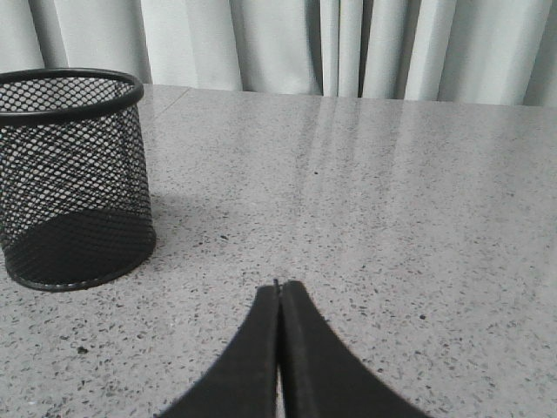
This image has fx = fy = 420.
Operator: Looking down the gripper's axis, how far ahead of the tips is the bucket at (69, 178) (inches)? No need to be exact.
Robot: 4 in
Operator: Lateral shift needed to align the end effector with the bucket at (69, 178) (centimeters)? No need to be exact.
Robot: 10 cm left
